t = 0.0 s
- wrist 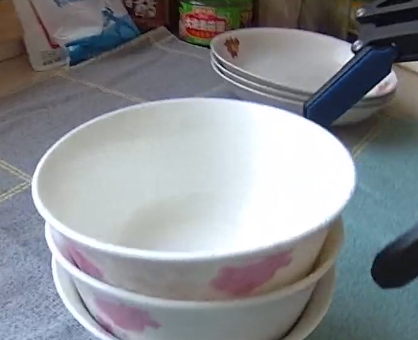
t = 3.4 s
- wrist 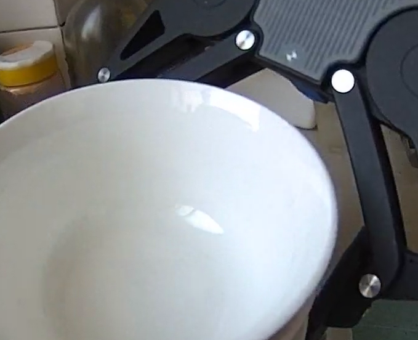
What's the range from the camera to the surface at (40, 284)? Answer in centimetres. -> approximately 13.1 cm
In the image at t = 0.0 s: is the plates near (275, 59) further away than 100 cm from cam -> no
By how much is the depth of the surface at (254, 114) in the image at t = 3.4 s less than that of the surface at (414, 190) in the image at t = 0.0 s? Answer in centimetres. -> 18.5 cm
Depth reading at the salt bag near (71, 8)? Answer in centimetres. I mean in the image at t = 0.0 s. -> approximately 51.5 cm
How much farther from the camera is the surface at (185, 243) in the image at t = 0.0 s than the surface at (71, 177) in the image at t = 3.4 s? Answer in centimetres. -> 4.6 cm
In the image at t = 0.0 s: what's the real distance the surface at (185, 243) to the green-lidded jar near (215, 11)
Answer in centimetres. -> approximately 43.5 cm
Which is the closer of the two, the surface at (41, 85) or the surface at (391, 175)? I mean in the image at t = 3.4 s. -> the surface at (391, 175)
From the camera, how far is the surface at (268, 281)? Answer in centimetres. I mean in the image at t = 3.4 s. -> approximately 13.2 cm
